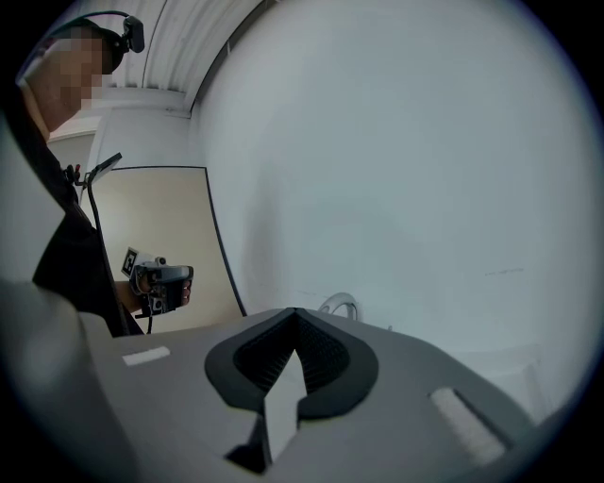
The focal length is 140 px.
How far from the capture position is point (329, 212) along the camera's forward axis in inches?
13.62

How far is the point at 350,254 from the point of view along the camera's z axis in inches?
12.94

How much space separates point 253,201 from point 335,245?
380 mm

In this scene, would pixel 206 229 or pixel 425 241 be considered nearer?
pixel 425 241

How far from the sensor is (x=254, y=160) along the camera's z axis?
50.5 cm

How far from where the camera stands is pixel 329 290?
1.260ft

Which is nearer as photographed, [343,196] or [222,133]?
[343,196]

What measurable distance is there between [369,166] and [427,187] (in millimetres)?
123

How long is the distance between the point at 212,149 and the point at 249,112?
0.468 meters

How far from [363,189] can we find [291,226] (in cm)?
23.7

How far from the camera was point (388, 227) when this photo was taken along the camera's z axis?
265mm

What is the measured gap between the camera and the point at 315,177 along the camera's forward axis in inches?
13.90

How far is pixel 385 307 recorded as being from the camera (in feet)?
0.945

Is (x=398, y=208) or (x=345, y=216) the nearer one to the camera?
(x=398, y=208)

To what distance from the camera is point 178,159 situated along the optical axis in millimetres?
1023

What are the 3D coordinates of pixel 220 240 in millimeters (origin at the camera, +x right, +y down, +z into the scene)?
(-540, -2, 876)

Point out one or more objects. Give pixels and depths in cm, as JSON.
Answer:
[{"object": "tap", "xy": [340, 303], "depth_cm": 23.3}]

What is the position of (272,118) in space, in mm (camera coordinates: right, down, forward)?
(-104, -433, 410)
